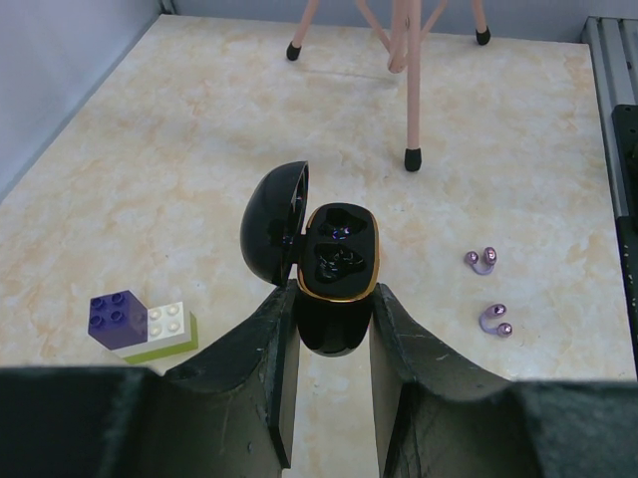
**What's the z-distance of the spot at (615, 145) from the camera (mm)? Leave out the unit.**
497

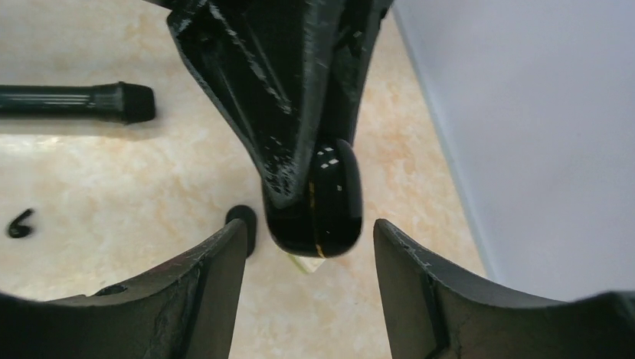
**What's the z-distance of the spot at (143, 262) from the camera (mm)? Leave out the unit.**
368

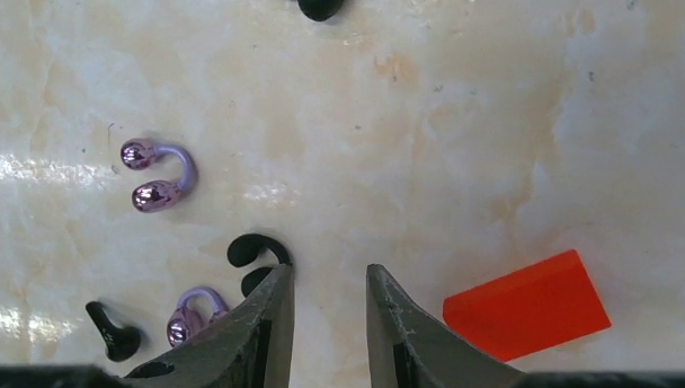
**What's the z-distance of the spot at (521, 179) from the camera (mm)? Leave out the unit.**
166

